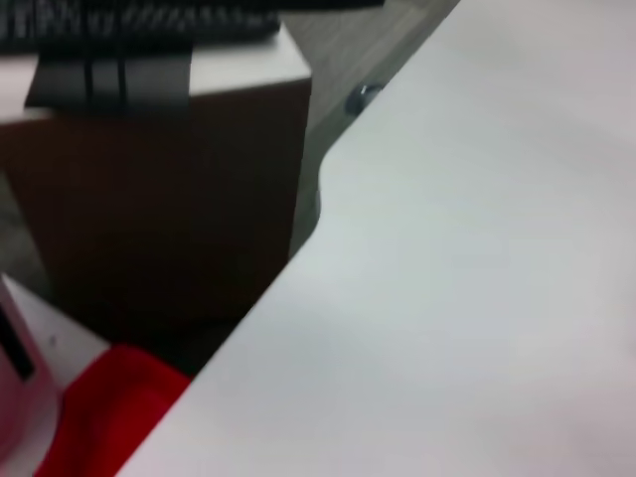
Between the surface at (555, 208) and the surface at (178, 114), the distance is 454 millimetres.
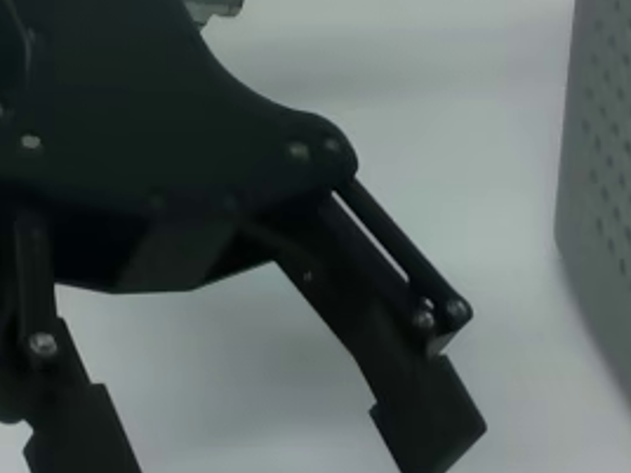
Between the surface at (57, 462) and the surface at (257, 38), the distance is 377 millimetres.
